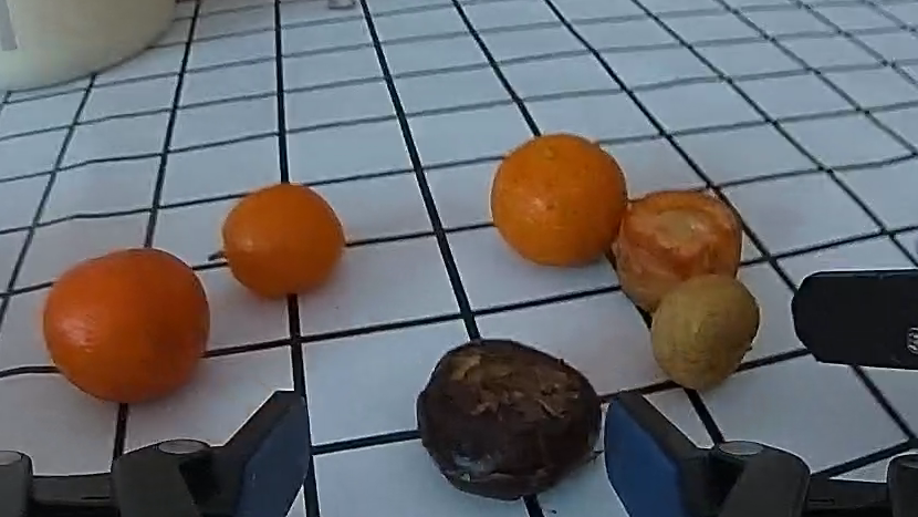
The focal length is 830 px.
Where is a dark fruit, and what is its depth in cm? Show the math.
Location: (509, 422)
Endpoints: (482, 495), (531, 346)
Apparent size = sqrt((531 - 482)^2 + (495 - 346)^2) = 157 px
True size ≈ 3.4 cm
Distance = focal length * true size / apparent size = 830 * 3.4 / 157 = 18.0 cm
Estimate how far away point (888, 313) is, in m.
0.148
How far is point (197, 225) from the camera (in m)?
0.271
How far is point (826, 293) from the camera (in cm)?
16.3
